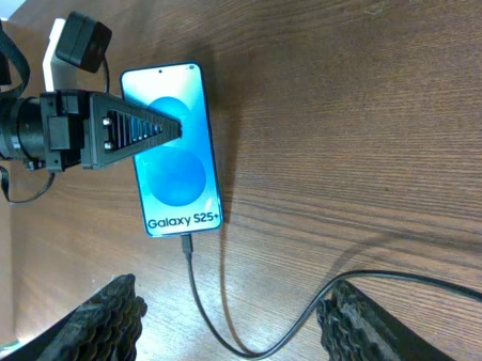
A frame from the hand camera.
### Do you know how far the fingertips are from the phone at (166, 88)? I need it in cm. Roughly is fine.
I estimate 25cm.

